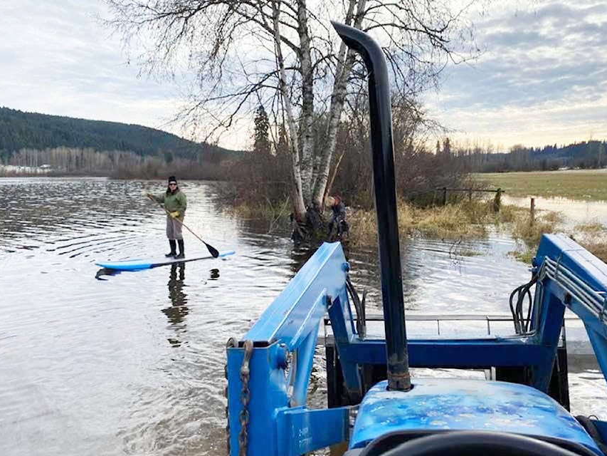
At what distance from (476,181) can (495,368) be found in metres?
28.5

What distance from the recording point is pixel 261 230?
20.5 metres

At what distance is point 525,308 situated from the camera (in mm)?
8530

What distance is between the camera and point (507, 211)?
2418cm

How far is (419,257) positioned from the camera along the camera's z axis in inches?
542

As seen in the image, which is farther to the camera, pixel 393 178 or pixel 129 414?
pixel 129 414

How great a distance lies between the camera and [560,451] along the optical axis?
1.04 metres

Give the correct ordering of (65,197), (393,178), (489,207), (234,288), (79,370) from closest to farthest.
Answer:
1. (393,178)
2. (79,370)
3. (234,288)
4. (489,207)
5. (65,197)

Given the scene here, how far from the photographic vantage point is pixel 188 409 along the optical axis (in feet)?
16.7

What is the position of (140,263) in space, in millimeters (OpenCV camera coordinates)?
(-3242, 714, 11478)

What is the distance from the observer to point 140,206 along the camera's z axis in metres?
34.6

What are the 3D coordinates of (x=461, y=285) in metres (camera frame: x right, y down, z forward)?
(2.86, 1.04, 10.48)

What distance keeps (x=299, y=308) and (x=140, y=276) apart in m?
9.45

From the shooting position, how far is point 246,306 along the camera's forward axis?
342 inches

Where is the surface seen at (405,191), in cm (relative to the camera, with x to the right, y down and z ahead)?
(473, -169, 2669)

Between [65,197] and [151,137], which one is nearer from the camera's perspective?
[151,137]

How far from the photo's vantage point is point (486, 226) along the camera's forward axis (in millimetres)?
20841

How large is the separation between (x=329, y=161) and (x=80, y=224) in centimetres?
1155

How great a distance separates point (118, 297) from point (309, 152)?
306 inches

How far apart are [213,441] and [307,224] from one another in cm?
1174

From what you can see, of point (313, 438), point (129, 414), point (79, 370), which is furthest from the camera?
point (79, 370)

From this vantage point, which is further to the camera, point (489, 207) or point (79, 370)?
point (489, 207)

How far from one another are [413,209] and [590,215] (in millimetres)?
8566
